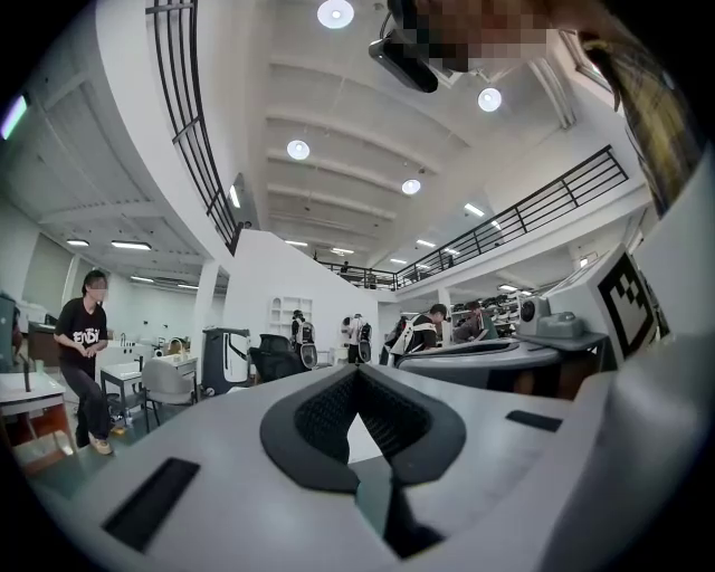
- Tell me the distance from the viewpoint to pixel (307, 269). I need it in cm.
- Approx. 416.6 centimeters.
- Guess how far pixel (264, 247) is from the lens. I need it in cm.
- Approx. 389.2 centimeters.
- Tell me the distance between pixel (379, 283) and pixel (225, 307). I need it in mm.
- Approx. 4984 millimeters.
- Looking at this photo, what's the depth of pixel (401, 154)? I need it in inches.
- Approx. 163.4 inches.
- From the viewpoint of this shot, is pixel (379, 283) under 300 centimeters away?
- No.
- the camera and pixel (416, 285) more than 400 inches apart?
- No.
